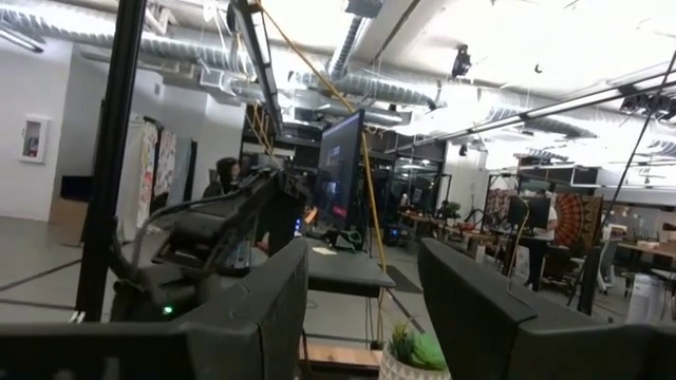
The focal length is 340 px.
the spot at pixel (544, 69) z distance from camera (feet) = 13
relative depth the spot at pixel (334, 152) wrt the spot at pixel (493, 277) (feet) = 4
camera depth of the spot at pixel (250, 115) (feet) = 18
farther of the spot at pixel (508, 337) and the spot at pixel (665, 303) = spot at pixel (665, 303)
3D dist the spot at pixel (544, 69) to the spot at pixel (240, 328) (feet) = 16
